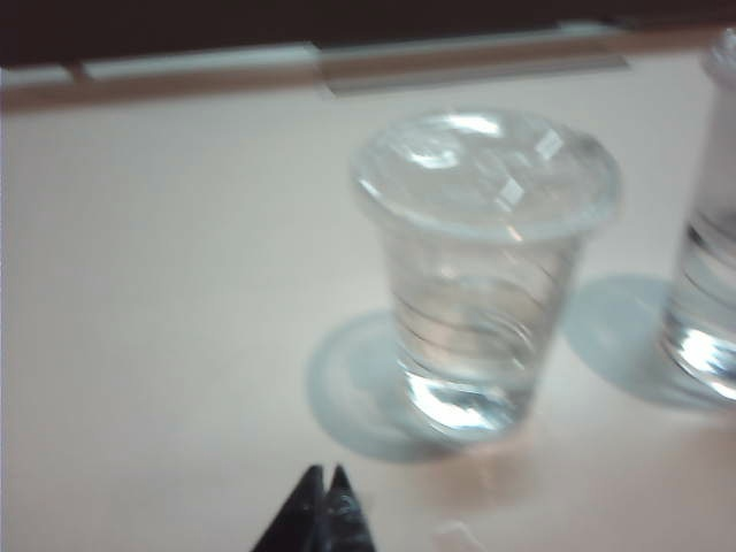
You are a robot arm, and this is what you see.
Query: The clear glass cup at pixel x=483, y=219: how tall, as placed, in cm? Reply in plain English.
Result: It stands 12.9cm high.
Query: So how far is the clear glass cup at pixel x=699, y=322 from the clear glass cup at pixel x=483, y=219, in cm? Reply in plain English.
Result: Approximately 14.9cm.
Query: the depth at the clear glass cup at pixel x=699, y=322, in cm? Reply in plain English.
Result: It's 25.2cm away.
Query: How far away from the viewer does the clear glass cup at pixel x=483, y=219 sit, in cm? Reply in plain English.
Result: The clear glass cup at pixel x=483, y=219 sits about 17.3cm away.
